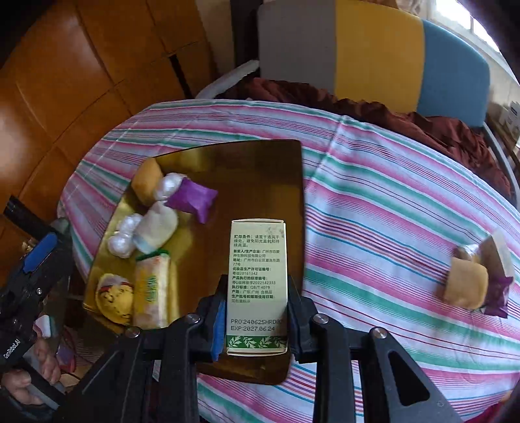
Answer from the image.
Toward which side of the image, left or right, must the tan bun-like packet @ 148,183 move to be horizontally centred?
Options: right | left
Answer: right
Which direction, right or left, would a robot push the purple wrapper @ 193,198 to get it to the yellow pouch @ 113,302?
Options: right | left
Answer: left
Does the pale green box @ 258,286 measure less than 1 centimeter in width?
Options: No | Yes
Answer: No
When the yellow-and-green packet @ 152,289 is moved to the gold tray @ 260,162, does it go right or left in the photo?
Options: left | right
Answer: right
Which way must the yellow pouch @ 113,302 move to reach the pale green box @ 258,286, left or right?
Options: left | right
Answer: right
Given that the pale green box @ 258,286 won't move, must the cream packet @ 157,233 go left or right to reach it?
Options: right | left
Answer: right
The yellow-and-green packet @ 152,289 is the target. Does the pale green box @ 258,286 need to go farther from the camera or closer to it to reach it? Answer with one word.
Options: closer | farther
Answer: farther
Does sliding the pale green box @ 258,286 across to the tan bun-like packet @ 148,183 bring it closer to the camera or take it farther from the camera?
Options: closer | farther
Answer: farther
